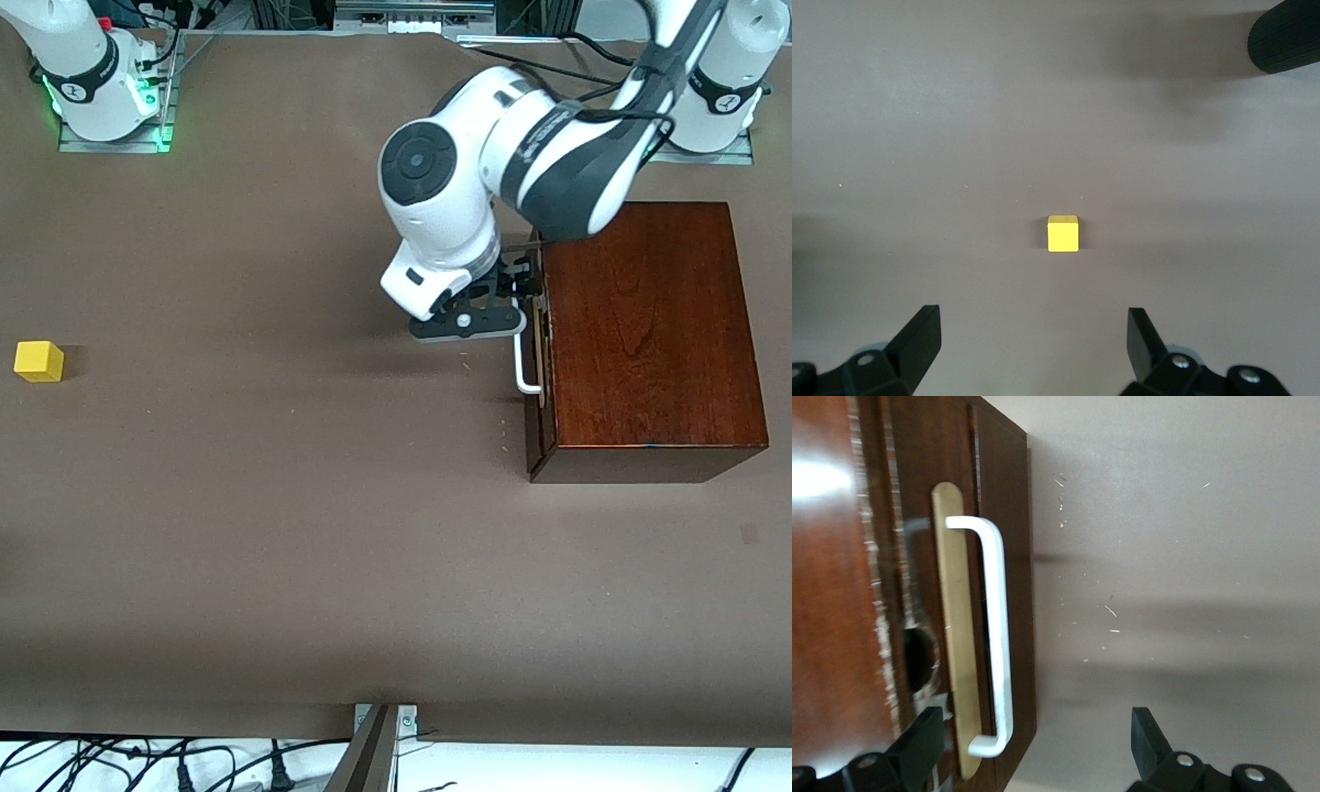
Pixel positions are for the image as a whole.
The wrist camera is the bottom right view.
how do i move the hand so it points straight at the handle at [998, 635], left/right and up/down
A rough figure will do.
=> 27mm left / 35mm up
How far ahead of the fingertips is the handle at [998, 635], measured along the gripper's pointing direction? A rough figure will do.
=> 40mm
